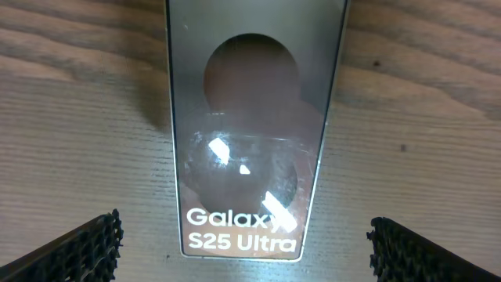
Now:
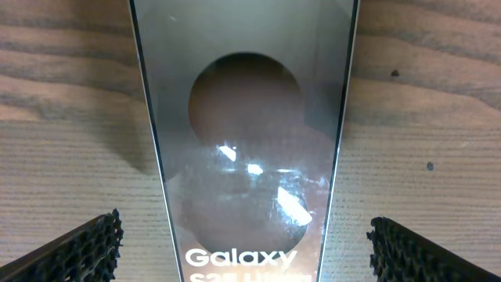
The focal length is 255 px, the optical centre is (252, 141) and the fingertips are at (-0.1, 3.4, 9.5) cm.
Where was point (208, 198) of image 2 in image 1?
[212, 161]
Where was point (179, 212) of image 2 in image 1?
[185, 173]
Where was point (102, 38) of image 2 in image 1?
[135, 13]
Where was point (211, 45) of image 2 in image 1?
[228, 26]
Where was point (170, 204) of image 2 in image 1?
[178, 167]
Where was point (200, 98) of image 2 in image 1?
[214, 71]
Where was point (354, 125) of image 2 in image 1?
[340, 106]
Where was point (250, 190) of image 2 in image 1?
[249, 155]
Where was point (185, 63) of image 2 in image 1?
[205, 40]
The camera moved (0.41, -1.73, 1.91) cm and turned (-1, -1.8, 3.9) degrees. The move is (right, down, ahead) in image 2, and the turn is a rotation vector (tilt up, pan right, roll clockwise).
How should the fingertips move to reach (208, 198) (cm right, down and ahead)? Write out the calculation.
Match in image 1: (212, 161)
Lens distortion: small
Without the rotation = (212, 161) rotated by (1, 1.8, -3.9) degrees = (222, 159)
Shift in y = 159 − 198 = -39 px
Pixels from centre = 159 − 141 = 18 px
Depth = (focal length × move down − pixels from centre × move ahead) ÷ shift = (255 × (-1.73) − 18 × 1.91) ÷ (-39) = (-441.15 − 34.38) ÷ (-39) = -475.53 ÷ (-39) = 12.2 cm
Right of the camera = (x − centre x) × depth ÷ focal length = (208 − 252) × 12.2 ÷ 255 = -2.1 cm
Down from the camera = (y − centre y) × depth ÷ focal length = (198 − 141) × 12.2 ÷ 255 = 2.7 cm
Offset = (right, down, depth) − fingertips = (-2.1, 2.7, 12.2) − (-0.1, 3.4, 9.5) = (-2.0, -0.7, 2.7) cm
Is that point where the fingertips would close? no
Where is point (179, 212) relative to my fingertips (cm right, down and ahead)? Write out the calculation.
Match in image 1: (185, 173)
Lens distortion: small
Without the rotation = (185, 173) rotated by (1, 1.8, -3.9) degrees = (196, 172)
Shift in y = 172 − 212 = -40 px
Pixels from centre = 172 − 141 = 31 px
Depth = (focal length × move down − pixels from centre × move ahead) ÷ shift = (255 × (-1.73) − 31 × 1.91) ÷ (-40) = (-441.15 − 59.21) ÷ (-40) = -500.36 ÷ (-40) = 12.5 cm
Right of the camera = (x − centre x) × depth ÷ focal length = (179 − 252) × 12.5 ÷ 255 = -3.6 cm
Down from the camera = (y − centre y) × depth ÷ focal length = (212 − 141) × 12.5 ÷ 255 = 3.5 cm
Offset = (right, down, depth) − fingertips = (-3.6, 3.5, 12.5) − (-0.1, 3.4, 9.5) = (-3.5, 0.1, 3.0) cm
Is that point where the fingertips would close? no
